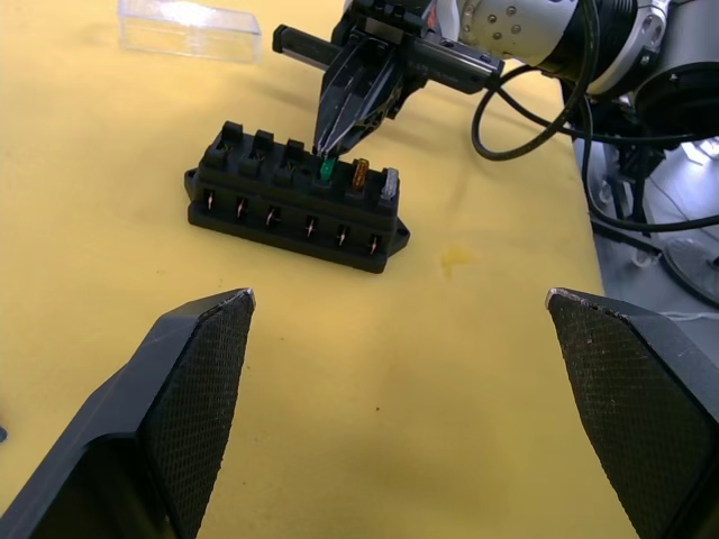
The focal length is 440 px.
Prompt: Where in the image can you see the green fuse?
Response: column 327, row 168

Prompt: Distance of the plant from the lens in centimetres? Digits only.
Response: can't see any plant

